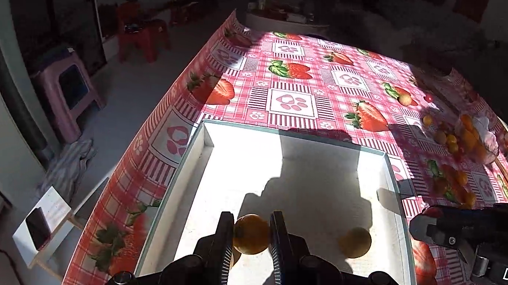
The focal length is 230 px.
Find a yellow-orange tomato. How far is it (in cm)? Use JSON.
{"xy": [251, 234], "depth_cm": 12.1}
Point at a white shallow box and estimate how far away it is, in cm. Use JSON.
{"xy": [209, 143], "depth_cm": 25.2}
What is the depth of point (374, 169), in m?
0.235
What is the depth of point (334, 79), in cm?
40.7
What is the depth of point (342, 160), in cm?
23.9
